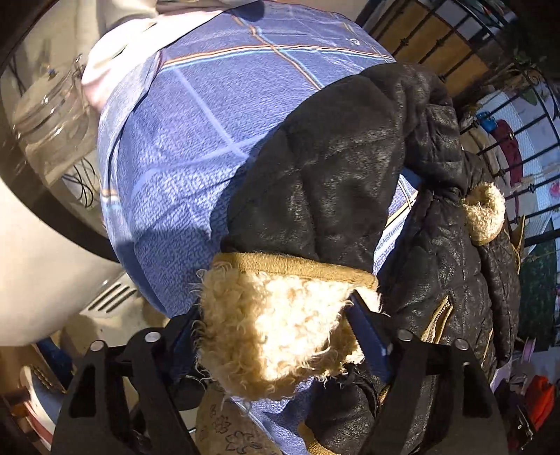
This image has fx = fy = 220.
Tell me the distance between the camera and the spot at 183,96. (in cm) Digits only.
18.0
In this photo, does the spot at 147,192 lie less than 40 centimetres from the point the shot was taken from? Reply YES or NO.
YES
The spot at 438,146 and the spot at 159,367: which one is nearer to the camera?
spot at 159,367
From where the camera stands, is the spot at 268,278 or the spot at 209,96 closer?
spot at 268,278
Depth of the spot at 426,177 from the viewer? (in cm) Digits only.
23.6
